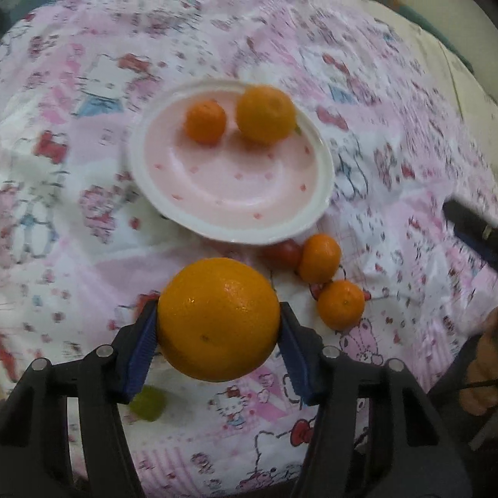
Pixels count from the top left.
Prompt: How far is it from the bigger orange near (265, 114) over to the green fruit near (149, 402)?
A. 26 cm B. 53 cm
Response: A

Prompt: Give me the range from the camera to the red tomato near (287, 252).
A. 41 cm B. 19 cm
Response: B

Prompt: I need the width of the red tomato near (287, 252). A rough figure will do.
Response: 2 cm

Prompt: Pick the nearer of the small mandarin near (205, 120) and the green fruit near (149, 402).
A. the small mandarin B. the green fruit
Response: B

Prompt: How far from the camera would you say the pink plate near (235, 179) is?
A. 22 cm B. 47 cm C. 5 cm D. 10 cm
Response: A

